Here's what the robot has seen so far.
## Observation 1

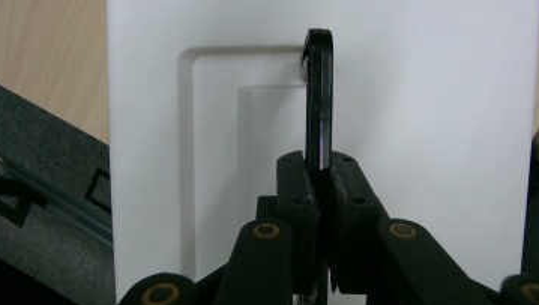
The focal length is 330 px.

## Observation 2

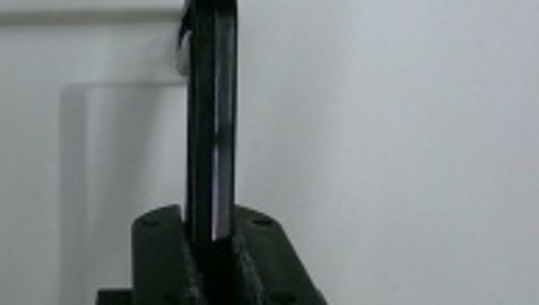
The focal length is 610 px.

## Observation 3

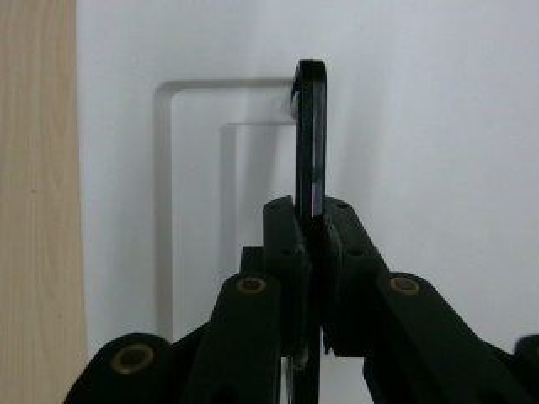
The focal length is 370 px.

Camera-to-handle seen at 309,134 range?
9.4 centimeters.

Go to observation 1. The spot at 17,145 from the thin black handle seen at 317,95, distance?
142.7 centimeters.

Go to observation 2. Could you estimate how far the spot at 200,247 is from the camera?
9.9 centimeters.

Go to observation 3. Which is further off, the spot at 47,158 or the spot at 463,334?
The spot at 47,158.

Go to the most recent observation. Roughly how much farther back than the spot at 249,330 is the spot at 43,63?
28.9 centimeters.

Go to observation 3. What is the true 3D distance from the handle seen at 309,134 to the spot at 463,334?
5.7 centimeters.

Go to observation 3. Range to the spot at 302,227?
10.0 centimeters.

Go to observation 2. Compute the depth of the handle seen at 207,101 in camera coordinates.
9.5 centimeters.

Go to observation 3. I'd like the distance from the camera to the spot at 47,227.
36.7 centimeters.

